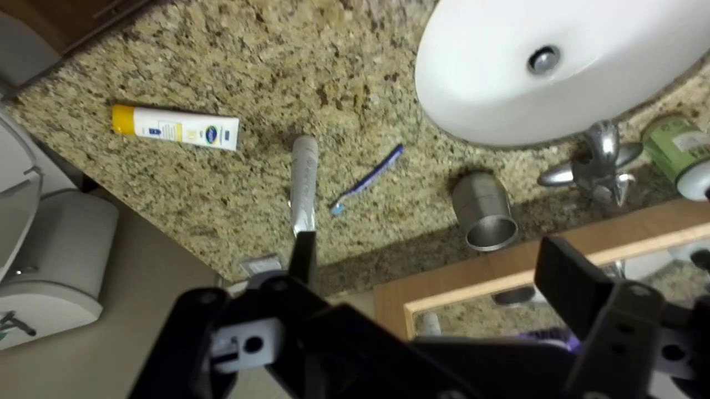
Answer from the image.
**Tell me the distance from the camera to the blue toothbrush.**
It's 675 mm away.

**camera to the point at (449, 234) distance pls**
Maybe 782 mm.

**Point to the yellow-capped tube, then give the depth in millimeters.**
(183, 127), 572 mm

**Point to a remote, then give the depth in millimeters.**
There isn't a remote in this view.

